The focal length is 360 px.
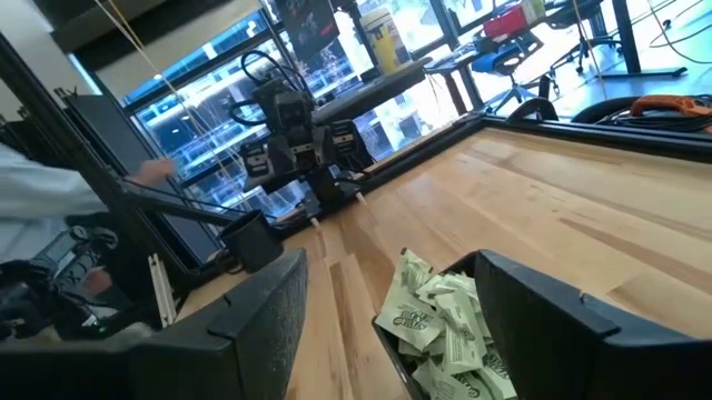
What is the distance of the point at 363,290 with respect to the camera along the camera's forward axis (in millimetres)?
454

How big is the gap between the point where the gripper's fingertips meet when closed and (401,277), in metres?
0.214

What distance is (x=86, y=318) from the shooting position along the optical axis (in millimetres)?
706

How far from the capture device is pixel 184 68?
11.998 feet

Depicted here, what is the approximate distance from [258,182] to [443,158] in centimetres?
37.2

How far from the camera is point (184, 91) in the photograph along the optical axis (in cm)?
365.4

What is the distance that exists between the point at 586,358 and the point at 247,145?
56.8cm

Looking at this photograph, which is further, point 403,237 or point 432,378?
point 403,237

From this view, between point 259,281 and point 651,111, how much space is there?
1272mm

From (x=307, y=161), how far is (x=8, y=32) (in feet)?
12.452

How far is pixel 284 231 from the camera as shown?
2.536 feet

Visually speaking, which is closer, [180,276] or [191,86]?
[180,276]

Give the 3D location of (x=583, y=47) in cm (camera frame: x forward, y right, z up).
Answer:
(290.6, 178.5, 124.4)

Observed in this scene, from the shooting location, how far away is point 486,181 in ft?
1.818

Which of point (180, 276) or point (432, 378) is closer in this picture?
point (432, 378)

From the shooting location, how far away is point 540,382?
0.245 ft

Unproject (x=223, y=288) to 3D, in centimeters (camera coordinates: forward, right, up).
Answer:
(69.4, -27.1, -17.0)

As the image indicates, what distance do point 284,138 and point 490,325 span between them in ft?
1.710

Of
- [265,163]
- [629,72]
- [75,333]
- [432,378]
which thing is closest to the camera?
[432,378]

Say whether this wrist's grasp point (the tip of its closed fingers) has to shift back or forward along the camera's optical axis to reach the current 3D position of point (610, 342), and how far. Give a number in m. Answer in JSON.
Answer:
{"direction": "back", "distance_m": 0.053}

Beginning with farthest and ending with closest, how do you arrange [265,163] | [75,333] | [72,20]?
[72,20] → [75,333] → [265,163]

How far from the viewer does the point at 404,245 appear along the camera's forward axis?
1.659 feet

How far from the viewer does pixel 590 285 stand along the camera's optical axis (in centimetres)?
29.9

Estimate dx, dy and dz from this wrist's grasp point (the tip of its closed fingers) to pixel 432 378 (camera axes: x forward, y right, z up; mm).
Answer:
(132, 35, -101)

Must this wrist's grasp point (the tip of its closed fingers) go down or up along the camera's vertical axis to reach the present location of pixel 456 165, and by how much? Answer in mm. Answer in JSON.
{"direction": "up", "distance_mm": 84}

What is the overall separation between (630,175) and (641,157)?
39 mm

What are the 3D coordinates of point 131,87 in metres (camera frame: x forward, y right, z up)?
(3.659, -2.373, 1.157)
